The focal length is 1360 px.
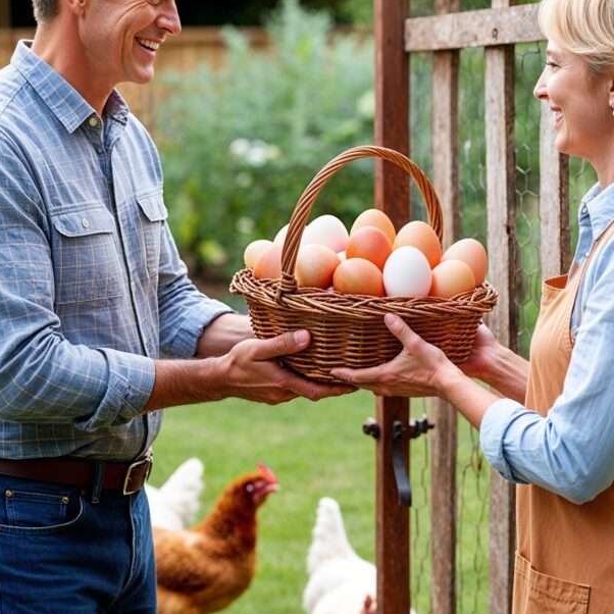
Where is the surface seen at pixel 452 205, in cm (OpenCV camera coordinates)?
(34, -24, 316)

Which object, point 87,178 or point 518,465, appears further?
point 87,178

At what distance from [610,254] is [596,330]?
0.40 feet

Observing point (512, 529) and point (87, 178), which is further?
point (512, 529)

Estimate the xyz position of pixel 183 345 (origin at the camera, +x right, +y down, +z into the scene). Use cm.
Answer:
(-25, 8, 278)

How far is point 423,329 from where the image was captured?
2.25 m

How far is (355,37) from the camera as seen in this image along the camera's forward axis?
37.9 feet

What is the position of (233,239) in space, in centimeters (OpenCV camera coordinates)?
(-52, -48, 965)

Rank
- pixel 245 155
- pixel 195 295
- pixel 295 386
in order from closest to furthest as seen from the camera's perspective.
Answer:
pixel 295 386
pixel 195 295
pixel 245 155

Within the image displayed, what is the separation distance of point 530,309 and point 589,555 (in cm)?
110

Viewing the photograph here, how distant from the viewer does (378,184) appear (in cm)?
324

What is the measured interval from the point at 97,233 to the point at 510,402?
31.0 inches

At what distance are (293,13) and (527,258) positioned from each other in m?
7.15

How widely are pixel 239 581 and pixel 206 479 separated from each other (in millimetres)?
1864

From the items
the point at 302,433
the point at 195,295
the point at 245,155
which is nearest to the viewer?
the point at 195,295

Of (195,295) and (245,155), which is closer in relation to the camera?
(195,295)

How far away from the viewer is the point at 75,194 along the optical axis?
2363 millimetres

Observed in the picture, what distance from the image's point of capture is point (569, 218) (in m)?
2.71

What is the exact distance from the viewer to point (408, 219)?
331 centimetres

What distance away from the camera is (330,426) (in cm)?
745

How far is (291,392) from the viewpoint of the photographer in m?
2.38

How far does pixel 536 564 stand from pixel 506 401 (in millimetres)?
274

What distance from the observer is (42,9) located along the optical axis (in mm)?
2426
